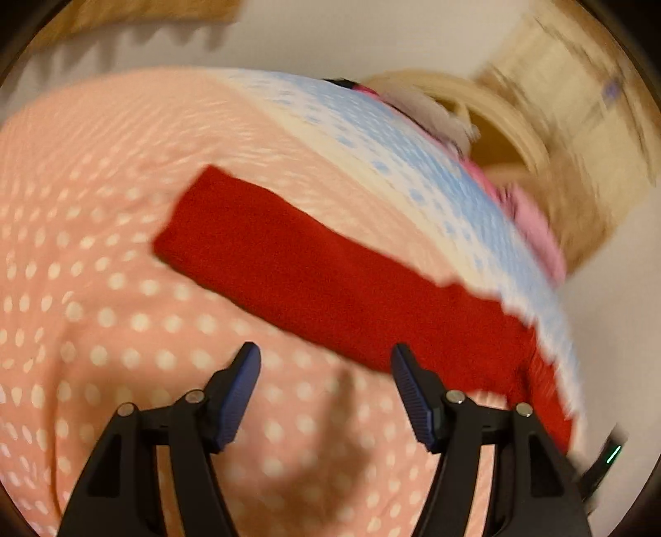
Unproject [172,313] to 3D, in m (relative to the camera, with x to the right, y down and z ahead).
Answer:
(-0.068, 0.014, 0.100)

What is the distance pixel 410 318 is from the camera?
17.3cm

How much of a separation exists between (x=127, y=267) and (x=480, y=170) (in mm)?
1742

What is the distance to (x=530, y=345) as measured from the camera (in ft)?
0.868

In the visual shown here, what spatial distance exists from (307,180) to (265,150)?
5.1 cm

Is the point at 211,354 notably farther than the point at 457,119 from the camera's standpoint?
No

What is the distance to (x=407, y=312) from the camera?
17.6 cm

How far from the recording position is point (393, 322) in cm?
16.2

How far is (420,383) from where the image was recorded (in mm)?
80

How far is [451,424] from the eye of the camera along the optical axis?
0.061 m

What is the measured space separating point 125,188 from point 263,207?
101 millimetres

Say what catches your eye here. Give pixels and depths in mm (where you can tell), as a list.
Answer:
- pink dotted bedspread [103,310]
- red sleeve [288,264]: 145 mm

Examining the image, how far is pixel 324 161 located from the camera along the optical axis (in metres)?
0.262

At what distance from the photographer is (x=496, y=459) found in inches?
2.05

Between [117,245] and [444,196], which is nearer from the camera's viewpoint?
[117,245]

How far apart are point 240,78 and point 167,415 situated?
19.87 inches

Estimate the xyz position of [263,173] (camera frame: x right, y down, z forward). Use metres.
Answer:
(-0.049, -0.090, 0.191)

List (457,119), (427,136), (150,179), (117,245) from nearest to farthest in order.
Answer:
1. (117,245)
2. (150,179)
3. (427,136)
4. (457,119)
